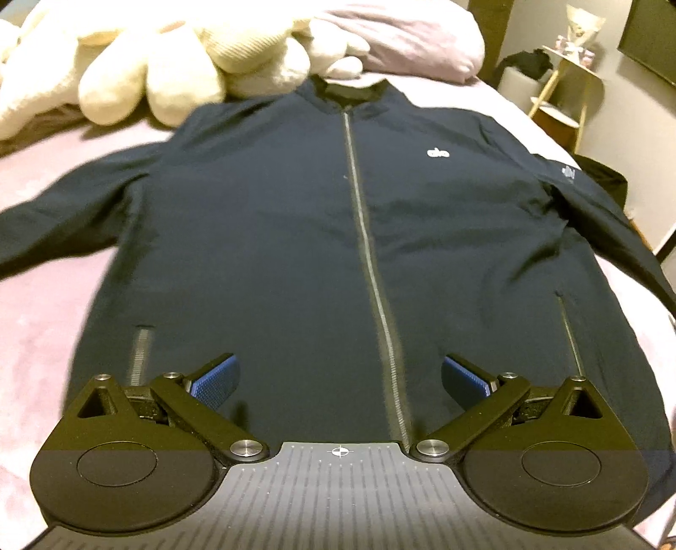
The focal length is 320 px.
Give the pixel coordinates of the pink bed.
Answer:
[38, 339]

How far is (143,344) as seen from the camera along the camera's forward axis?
0.193 metres

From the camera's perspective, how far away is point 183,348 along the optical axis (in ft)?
0.644

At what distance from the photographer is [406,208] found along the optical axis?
1.021ft

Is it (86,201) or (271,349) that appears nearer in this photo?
(271,349)

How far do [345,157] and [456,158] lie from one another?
5.62 inches

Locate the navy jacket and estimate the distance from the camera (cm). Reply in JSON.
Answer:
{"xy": [296, 253], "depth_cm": 26.2}

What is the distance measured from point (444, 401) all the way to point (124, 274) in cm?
26.0

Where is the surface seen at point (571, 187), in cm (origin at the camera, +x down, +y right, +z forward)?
(-13.2, 32.7, 34.7)

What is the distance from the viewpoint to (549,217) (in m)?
0.316

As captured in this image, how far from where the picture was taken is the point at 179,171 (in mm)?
305

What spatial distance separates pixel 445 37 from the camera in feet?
1.962

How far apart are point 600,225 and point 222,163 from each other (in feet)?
1.537

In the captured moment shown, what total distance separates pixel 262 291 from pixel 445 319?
5.48 inches

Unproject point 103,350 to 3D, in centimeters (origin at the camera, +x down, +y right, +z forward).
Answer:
(5.1, -17.2, 17.9)

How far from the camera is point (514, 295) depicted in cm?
24.2

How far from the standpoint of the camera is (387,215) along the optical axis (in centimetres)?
30.6

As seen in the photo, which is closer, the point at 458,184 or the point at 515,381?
the point at 515,381

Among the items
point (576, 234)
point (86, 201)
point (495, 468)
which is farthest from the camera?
point (576, 234)
